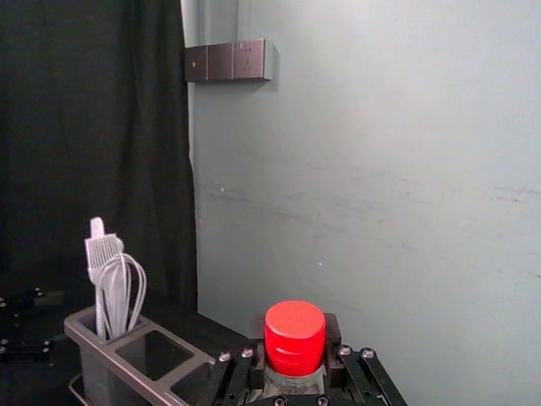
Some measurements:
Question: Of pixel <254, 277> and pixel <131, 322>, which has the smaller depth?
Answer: pixel <131, 322>

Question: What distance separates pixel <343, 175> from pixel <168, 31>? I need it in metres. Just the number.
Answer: 0.59

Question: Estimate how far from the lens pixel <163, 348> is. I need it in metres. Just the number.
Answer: 0.32

